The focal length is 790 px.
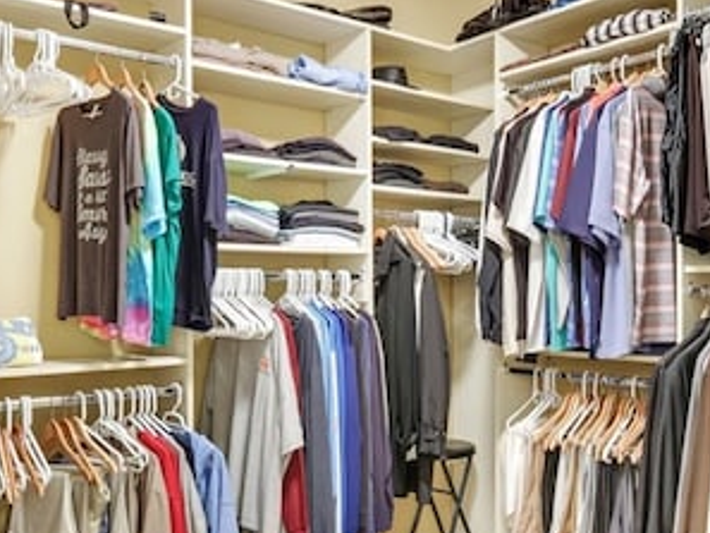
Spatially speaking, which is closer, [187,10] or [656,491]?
[656,491]

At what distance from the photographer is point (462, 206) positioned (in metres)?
3.84

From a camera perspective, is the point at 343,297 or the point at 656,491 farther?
the point at 343,297

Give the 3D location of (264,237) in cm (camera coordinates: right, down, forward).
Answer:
(-33, -10, 306)

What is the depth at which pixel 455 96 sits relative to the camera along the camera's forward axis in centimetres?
393

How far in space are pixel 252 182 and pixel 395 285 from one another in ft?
2.40

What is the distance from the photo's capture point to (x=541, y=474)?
2.91m

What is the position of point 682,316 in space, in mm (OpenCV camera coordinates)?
(1099, 168, 2519)

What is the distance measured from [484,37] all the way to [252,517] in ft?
7.21

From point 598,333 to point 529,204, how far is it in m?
0.53

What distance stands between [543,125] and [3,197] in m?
1.89

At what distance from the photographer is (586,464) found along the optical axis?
2.74 m

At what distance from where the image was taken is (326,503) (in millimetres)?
2846

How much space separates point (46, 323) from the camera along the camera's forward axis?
2948 millimetres

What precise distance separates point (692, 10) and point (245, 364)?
78.6 inches

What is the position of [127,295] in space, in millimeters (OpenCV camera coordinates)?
(-693, 95, 2559)

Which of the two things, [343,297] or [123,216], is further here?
[343,297]

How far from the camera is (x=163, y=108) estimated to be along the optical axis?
2.71m

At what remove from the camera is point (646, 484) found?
2398 mm

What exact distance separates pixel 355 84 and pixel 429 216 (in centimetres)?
66

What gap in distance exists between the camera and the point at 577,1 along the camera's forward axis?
305 cm
